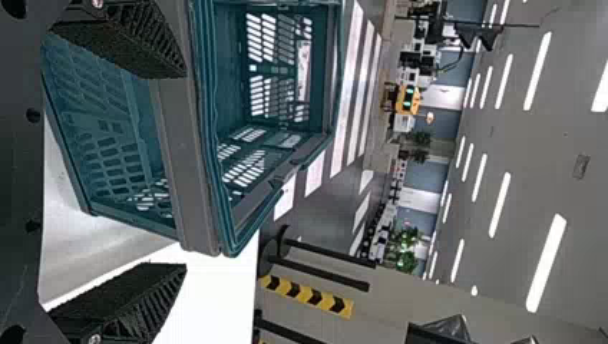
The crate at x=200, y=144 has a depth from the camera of 21 cm.
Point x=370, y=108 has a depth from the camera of 596 cm.
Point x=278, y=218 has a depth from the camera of 277 cm.
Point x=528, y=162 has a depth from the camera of 474 cm.
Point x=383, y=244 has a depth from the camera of 958 cm.
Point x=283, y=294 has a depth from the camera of 258 cm.
